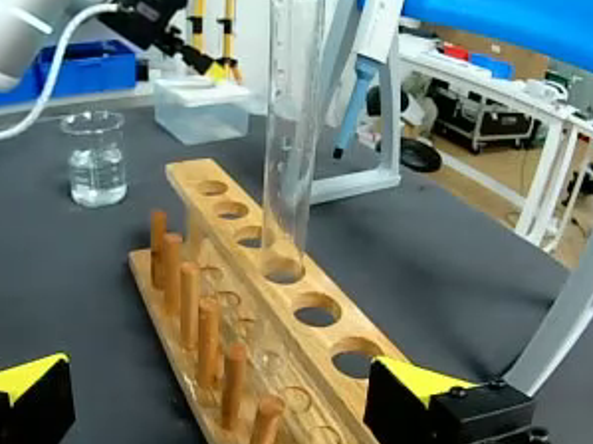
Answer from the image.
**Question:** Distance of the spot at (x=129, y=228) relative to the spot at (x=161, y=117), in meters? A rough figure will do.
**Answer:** Best guess: 0.29 m.

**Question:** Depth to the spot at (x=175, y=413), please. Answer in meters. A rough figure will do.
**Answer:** Around 0.21 m.

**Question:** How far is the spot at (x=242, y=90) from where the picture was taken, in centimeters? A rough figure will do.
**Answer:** It's 57 cm away.

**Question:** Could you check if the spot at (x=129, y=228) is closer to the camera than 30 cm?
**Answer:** No

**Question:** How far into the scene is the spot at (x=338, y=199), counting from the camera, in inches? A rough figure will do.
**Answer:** Looks like 18 in.

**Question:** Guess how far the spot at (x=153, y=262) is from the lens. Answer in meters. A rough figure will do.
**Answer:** The camera is 0.27 m from the spot at (x=153, y=262).

